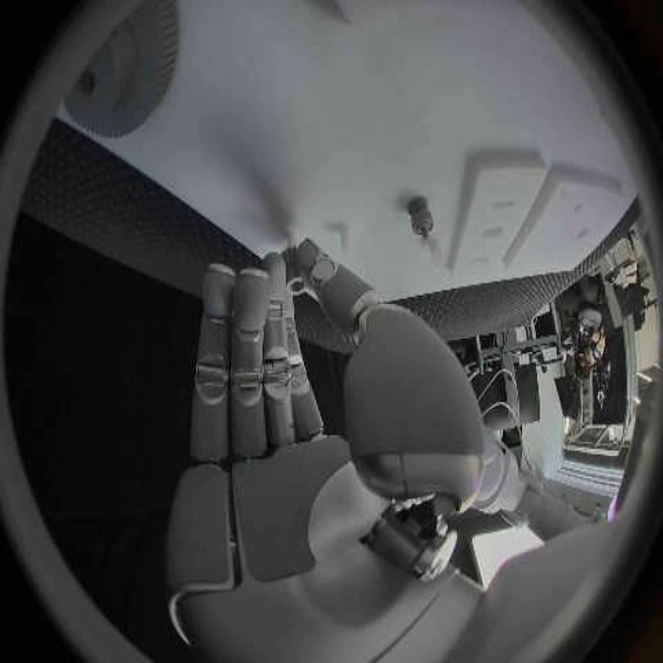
### Which sits closer to the camera, the surface at (449, 145) or the surface at (307, 330), in this frame? Tell me briefly.
Going with the surface at (449, 145).

### depth from camera for the surface at (466, 351)
Give it in mm. A rough figure will do. Tell me briefly.
Depth: 1144 mm.

### Estimate how far the surface at (307, 330) lies from the surface at (210, 258) in the physical scene. Give it in mm. A rough figure will do. Answer in a sentence.
That's roughly 255 mm.

### What's the z-distance of the surface at (438, 311) from the camera (mm)? A rough figure will do. Answer in a sentence.
It's about 293 mm away.

### Estimate depth: the surface at (488, 276). Give it in mm. A rough figure will do. Answer in a sentence.
The depth is 172 mm.

